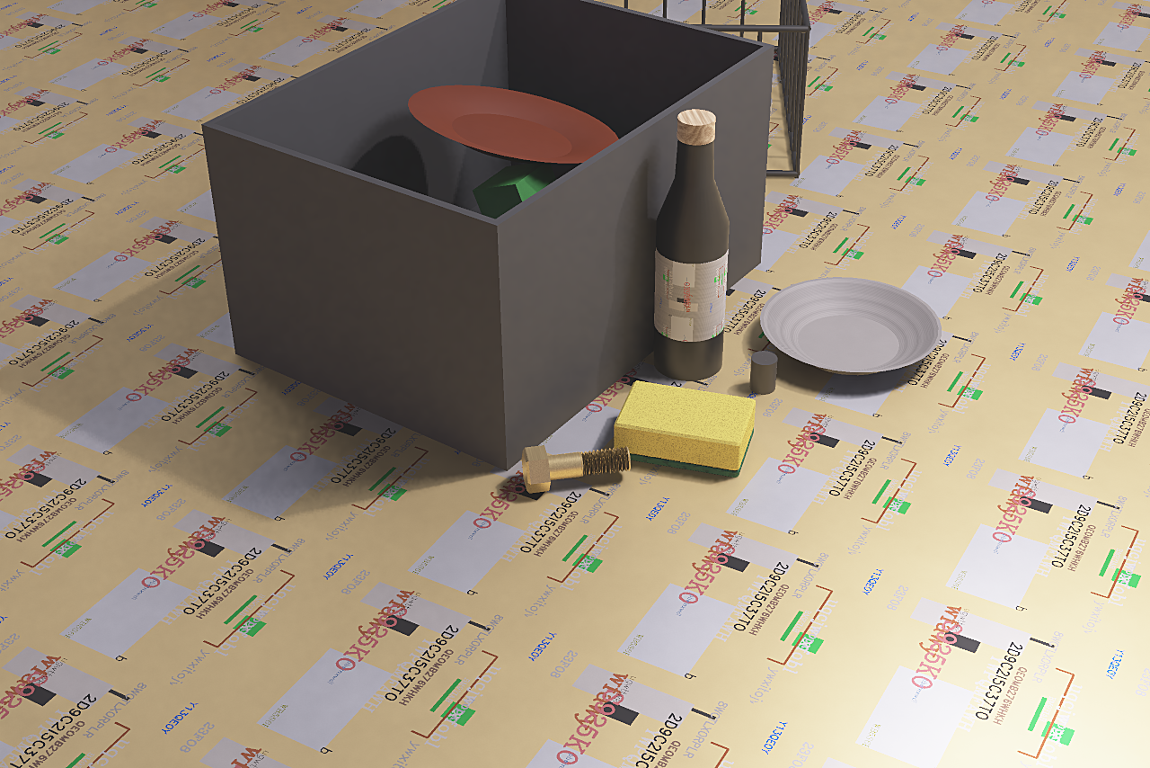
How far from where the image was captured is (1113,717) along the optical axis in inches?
42.22

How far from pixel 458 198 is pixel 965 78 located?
663 millimetres

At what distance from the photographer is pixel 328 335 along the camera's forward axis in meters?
1.352

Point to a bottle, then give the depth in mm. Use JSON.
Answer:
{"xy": [691, 259], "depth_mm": 1335}

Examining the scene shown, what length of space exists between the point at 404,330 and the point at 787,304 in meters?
0.373

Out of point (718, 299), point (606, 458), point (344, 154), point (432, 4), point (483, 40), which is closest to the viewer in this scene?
point (606, 458)

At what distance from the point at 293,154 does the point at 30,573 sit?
0.371 meters

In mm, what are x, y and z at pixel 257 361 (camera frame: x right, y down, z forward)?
(-276, -20, 1428)

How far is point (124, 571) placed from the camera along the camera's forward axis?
1.202 m

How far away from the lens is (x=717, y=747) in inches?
41.47

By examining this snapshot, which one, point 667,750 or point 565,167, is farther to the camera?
point 565,167

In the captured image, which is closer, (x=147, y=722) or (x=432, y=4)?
(x=147, y=722)

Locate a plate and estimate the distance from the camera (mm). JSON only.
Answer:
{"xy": [851, 325], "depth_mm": 1466}

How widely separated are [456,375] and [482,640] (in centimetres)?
23.4

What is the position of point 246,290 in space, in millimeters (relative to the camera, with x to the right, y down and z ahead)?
(-278, -79, 1390)

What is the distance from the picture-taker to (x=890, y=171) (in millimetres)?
1725

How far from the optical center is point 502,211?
1.392 m

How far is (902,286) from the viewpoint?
5.017 feet

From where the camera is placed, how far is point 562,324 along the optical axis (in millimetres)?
1296
